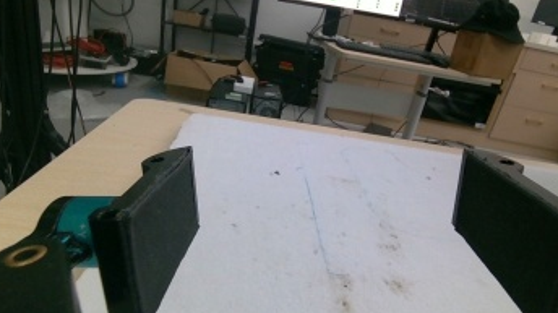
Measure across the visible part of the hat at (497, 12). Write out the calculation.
Actual span ≈ 14.5 cm
Edges: (492, 33), (501, 0)
Apparent span = √((501 - 492)² + (33 - 0)²) = 34 px
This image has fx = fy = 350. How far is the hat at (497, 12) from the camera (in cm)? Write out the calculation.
Distance = focal length × actual span / apparent span = 350 × 14.5 / 34 = 149.3 cm
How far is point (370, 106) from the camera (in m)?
2.102
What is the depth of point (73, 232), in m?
0.071
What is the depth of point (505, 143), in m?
2.784
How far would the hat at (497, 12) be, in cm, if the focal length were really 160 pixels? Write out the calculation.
Distance = focal length × actual span / apparent span = 160 × 14.5 / 34 = 68.2 cm
